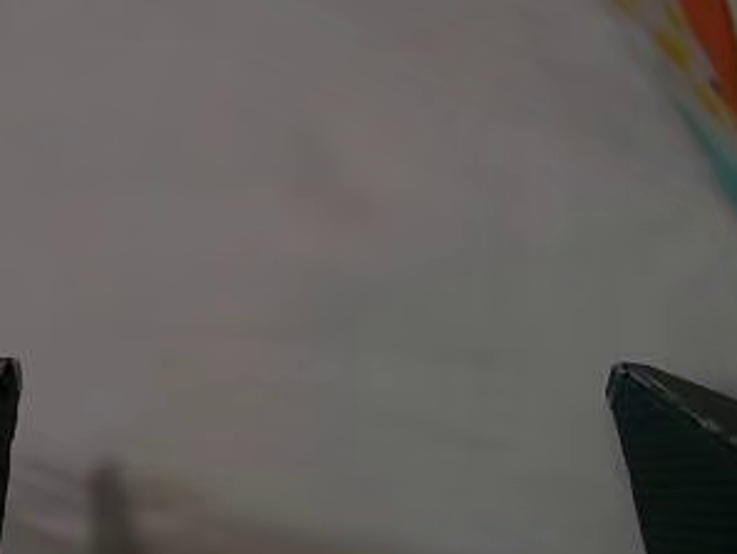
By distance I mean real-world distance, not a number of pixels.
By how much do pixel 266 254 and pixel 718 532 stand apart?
0.078 m

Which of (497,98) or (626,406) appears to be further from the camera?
(497,98)

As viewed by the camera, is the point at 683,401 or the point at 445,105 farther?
the point at 445,105

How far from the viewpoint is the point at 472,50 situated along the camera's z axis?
0.605ft

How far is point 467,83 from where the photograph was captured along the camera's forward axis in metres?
0.178

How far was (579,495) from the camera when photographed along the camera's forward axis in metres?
0.122

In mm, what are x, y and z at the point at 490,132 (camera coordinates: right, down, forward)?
(19, -24, 168)

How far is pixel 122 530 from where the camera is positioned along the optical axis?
14.0 cm

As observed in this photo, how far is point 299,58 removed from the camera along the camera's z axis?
186mm

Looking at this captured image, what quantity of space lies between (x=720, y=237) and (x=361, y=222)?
51 mm

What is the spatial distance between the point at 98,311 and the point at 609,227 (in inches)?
3.00

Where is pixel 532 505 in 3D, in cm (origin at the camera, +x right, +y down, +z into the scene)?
(1.9, 2.7, 12.3)

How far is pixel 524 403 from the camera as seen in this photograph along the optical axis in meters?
0.135

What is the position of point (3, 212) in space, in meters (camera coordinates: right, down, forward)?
(-0.064, -0.011, 0.169)

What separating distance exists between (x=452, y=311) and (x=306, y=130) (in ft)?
0.155

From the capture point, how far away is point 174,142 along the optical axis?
17.5cm

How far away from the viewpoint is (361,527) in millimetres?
129

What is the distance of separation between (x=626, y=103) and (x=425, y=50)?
3.6 cm

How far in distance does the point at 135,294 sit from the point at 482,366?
52 millimetres

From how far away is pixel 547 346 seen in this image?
139 millimetres
